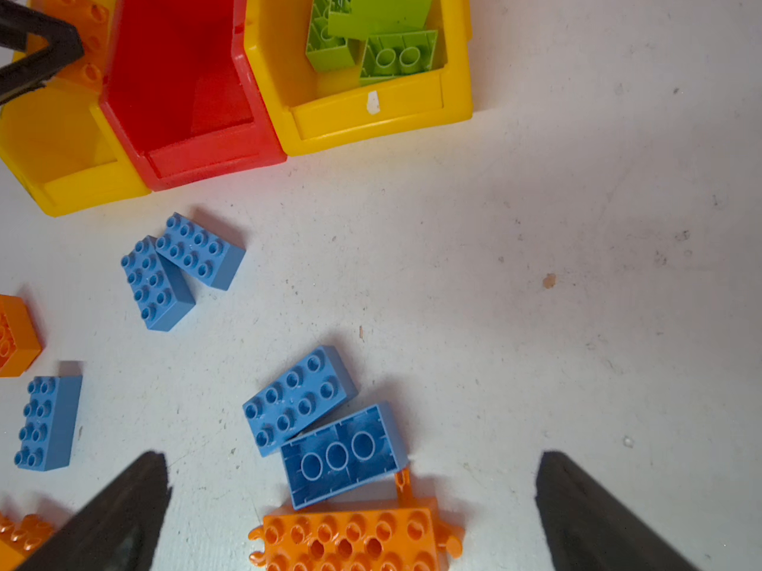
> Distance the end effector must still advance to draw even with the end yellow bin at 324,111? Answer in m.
Estimated 0.195 m.
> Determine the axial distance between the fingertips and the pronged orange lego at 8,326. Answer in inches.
Roughly 8.5 in ahead of the tips.
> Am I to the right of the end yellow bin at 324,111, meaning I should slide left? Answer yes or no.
yes
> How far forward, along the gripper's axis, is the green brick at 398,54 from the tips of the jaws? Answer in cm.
Roughly 23.2 cm.
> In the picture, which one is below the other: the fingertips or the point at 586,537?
In the picture, the point at 586,537 is below the fingertips.
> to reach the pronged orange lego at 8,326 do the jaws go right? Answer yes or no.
no
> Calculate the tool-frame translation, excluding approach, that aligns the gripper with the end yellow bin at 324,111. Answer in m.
Move 0.020 m left and 0.048 m up.
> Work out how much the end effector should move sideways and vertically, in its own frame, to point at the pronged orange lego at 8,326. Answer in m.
It's 0.303 m left and 0.124 m down.
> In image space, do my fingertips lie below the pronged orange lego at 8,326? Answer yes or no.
Yes.
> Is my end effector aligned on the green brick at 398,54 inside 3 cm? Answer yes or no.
no
